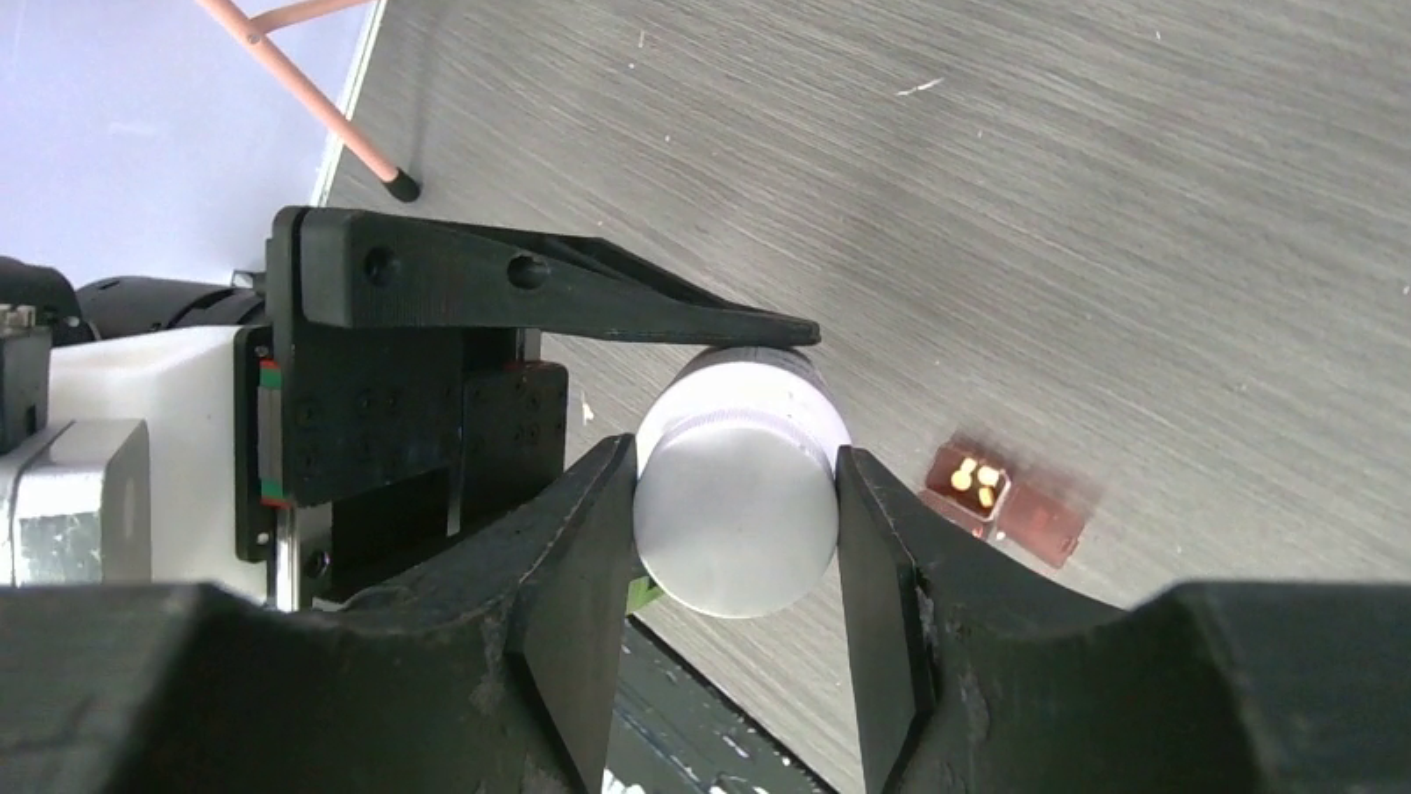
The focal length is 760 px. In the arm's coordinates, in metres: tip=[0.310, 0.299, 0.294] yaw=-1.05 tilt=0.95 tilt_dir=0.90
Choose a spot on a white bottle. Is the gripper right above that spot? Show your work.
White bottle: pixel (741, 434)
Where the gripper would land: (733, 460)
Gap right in the image ~ 0.007 m
Gap up in the image ~ 0.006 m
Image right, in the arm's axes = (cos(yaw), sin(yaw)) = (cos(-1.05), sin(-1.05)) = (0.498, -0.867)
Image up, in the arm's axes = (-sin(yaw), cos(yaw)) = (0.867, 0.498)
Move = gap right * image right + gap up * image up = 0.007 * (0.498, -0.867) + 0.006 * (0.867, 0.498) = (0.009, -0.003) m
Target = tip + move = (0.310, 0.299) + (0.009, -0.003) = (0.319, 0.296) m
Length of the move = sqrt(0.009**2 + (-0.003)**2) = 0.009 m
Lined up (within 0.02 m)? 0.009 < 0.02, so yes
